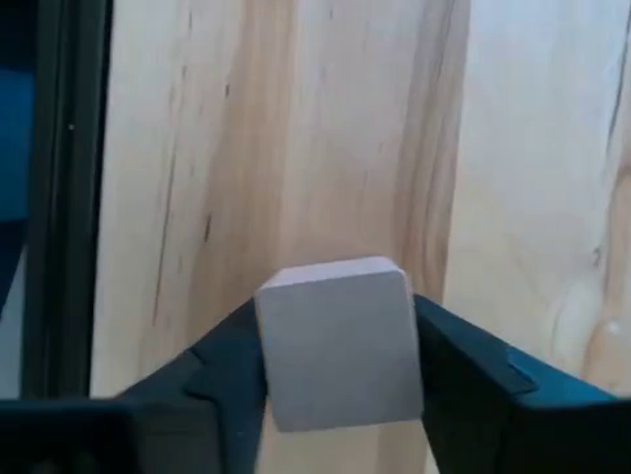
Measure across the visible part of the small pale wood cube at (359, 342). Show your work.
True span ≈ 2.9 cm
Edges: (265, 354), (416, 335)
Span in the image = √((416 - 265)² + (354 - 335)²) = 152 px
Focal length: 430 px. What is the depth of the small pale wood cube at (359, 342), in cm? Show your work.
Distance = focal length · true span / span in the image = 430 · 2.9 / 152 = 8.2 cm
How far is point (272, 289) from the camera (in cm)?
8.3
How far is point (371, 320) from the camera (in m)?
0.082
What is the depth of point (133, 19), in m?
0.113
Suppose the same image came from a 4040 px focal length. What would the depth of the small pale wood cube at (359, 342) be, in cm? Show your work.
Distance = focal length · true span / span in the image = 4040 · 2.9 / 152 = 77.1 cm
